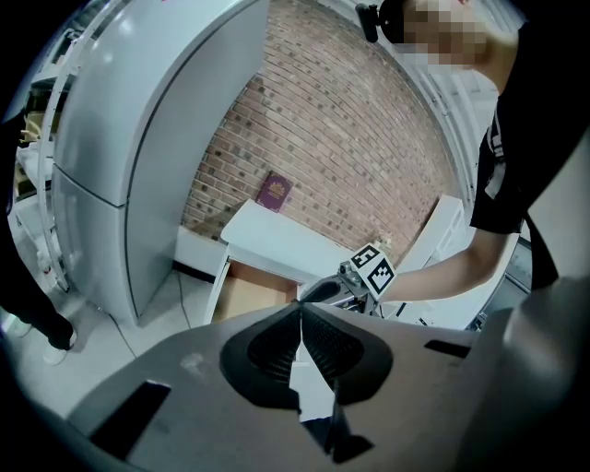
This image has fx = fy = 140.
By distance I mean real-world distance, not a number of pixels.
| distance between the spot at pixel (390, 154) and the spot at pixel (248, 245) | 126.9 centimeters. |
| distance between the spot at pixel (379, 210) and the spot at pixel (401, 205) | 29.8 centimeters. |
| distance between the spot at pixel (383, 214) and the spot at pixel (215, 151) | 139.3 centimeters. |
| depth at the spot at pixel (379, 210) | 112.9 centimeters. |
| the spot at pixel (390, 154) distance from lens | 93.1 centimeters. |
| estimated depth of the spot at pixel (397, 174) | 102.2 centimeters. |
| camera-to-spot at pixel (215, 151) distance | 68.4 centimeters. |
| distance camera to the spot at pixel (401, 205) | 116.6 centimeters. |
